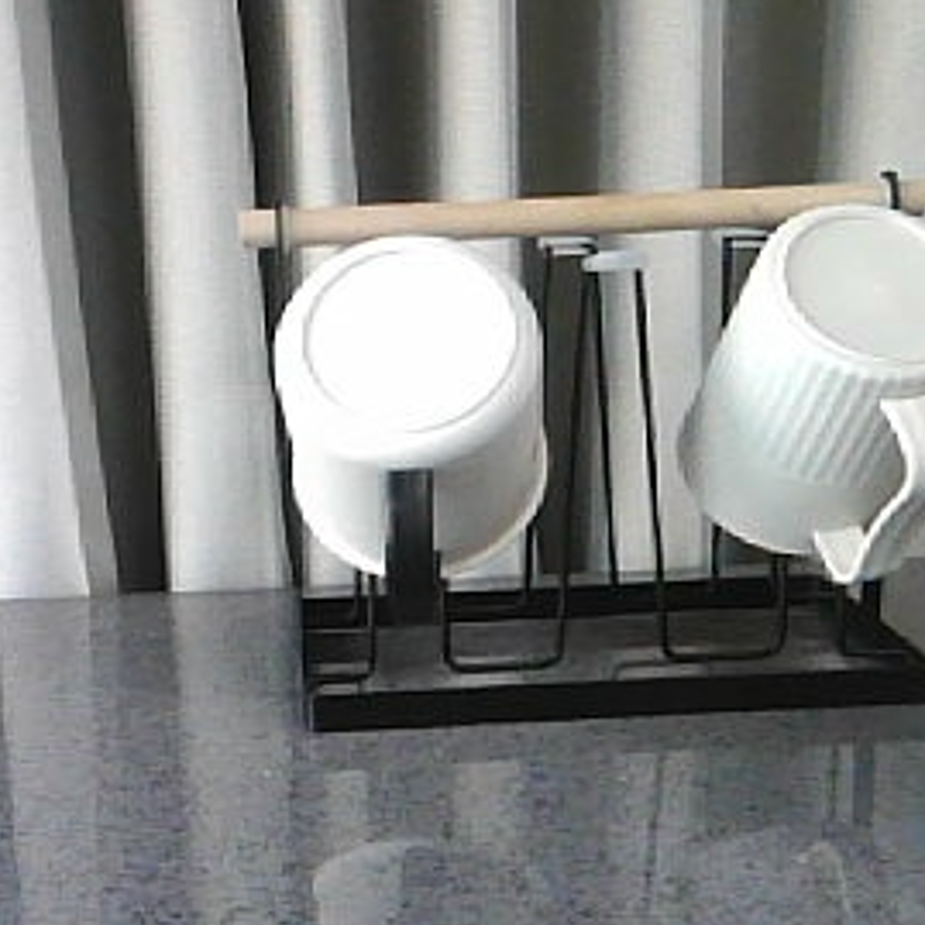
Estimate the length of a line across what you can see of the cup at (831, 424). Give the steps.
Physical size ≈ 11.7 cm
Opposite edges: (775, 550), (922, 223)
Apparent size = √((922 − 775)² + (550 − 223)²) = 359 px
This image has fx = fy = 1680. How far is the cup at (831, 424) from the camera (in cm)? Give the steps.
Distance from the camera = focal length × physical size ÷ apparent size = 1680 × 11.7 ÷ 359 = 54.8 cm
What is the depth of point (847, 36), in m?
0.75
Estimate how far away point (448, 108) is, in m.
0.73
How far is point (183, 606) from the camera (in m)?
0.75
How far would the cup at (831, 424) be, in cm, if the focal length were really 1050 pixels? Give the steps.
Distance from the camera = focal length × physical size ÷ apparent size = 1050 × 11.7 ÷ 359 = 34.2 cm
